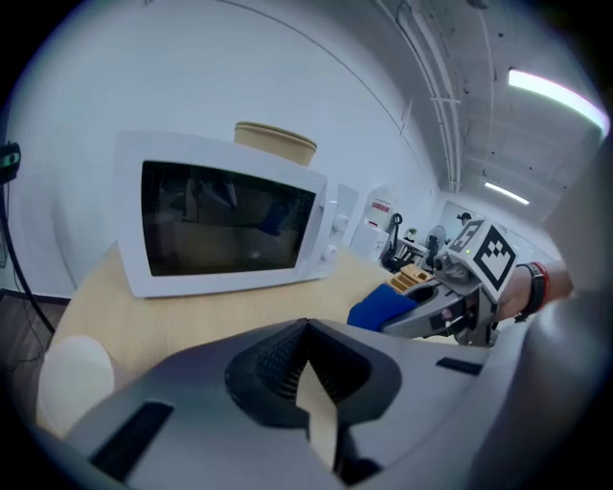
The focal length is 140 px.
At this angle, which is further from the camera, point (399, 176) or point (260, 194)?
point (399, 176)

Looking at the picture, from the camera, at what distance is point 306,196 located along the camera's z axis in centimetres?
26.0

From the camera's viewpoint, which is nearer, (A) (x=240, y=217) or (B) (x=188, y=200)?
(B) (x=188, y=200)

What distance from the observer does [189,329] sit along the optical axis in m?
0.17

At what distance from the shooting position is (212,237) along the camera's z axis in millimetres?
203

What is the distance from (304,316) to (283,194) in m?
0.23

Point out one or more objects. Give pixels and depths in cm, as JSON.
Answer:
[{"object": "blue cloth", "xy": [382, 309], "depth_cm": 15.9}]

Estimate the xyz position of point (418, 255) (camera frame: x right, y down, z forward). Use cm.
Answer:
(221.7, 17.1, 244.3)

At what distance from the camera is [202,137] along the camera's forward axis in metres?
0.14

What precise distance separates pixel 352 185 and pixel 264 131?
1.30 meters

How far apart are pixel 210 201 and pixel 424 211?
14.022 ft

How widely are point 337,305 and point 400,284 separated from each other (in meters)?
0.18

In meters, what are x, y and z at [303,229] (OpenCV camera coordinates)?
(-0.005, -0.035, 0.288)

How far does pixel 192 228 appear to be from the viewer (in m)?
0.18

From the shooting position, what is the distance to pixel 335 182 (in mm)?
279

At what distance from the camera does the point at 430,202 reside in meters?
3.06

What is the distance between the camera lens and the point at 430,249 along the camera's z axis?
325.0cm

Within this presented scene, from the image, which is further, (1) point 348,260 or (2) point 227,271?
(1) point 348,260
